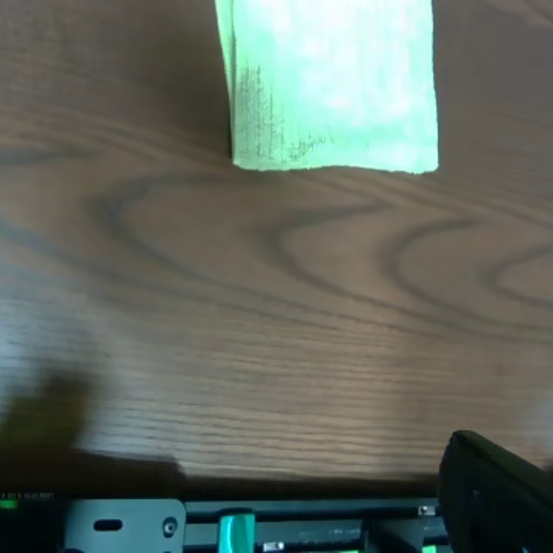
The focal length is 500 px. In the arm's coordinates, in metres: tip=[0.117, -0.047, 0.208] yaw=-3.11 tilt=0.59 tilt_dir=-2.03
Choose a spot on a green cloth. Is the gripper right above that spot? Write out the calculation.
Green cloth: at (327, 59)
Spot straight below the gripper: (95, 351)
Offset right in the picture ≈ 0.148 m
Offset up in the picture ≈ 0.198 m
Picture right, in the arm's axes = (cos(yaw), sin(yaw)) = (cos(-3.11), sin(-3.11)) = (-1.000, -0.032)
Picture up, in the arm's axes = (-sin(yaw), cos(yaw)) = (0.032, -1.000)
Move = offset right × picture right + offset up × picture up = 0.148 × (-1.000, -0.032) + 0.198 × (0.032, -1.000) = (-0.142, -0.203) m
Goal = tip + move = (0.117, -0.047) + (-0.142, -0.203) = (-0.025, -0.250) m
Length of the move = √((-0.142)² + (-0.203)²) = 0.248 m
Lined up (within 0.02 m)? 0.248 ≥ 0.02, so no
